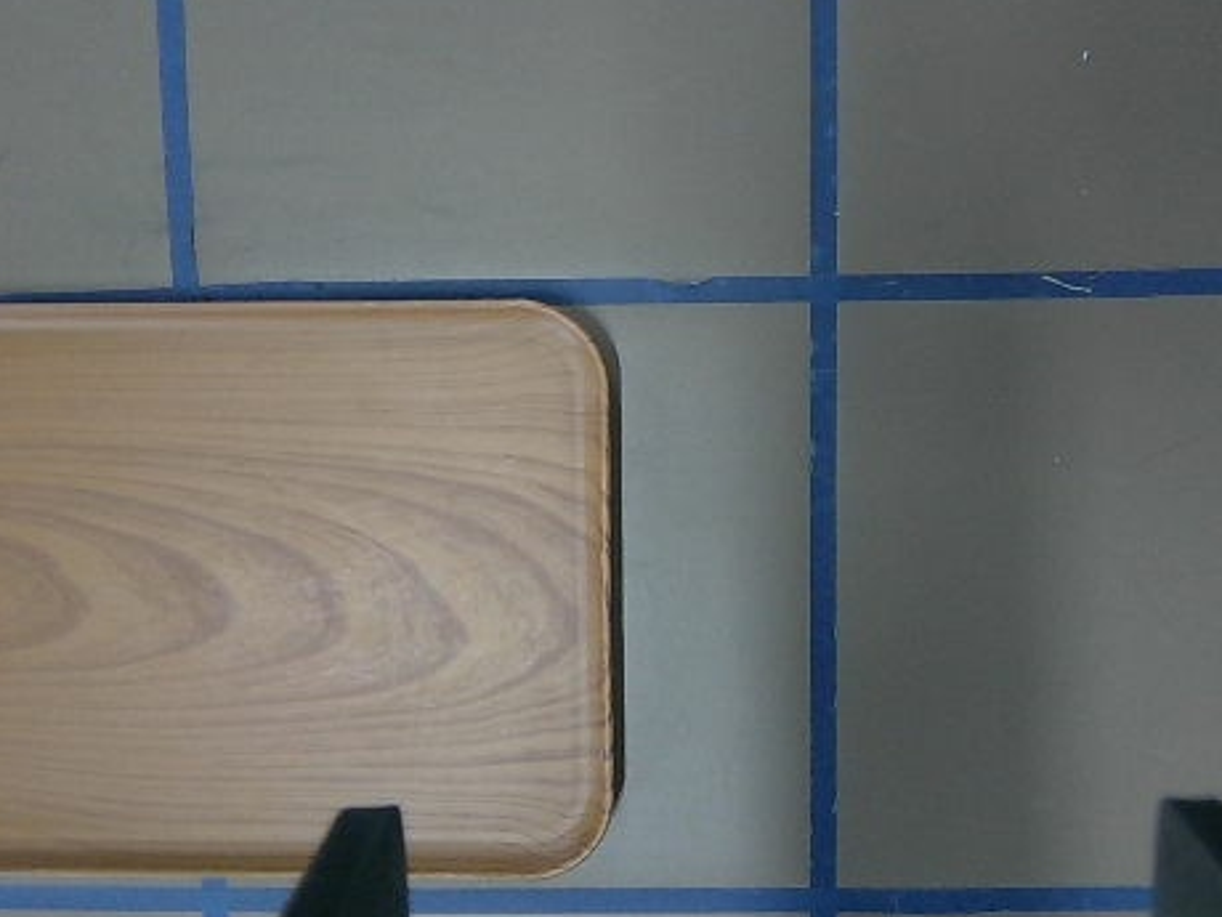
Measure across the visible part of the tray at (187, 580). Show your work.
Real span ≈ 22.4 cm
Opposite edges: (216, 306), (216, 870)
Span in the image = 870 - 306 = 564 px
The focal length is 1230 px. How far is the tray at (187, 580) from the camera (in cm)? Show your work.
Distance = focal length · real span / span in the image = 1230 · 22.4 / 564 = 48.9 cm
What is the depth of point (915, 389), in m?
0.469
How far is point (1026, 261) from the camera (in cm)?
46.4
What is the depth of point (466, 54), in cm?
46.3
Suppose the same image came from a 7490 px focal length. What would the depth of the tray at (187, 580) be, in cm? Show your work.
Distance = focal length · real span / span in the image = 7490 · 22.4 / 564 = 297.5 cm
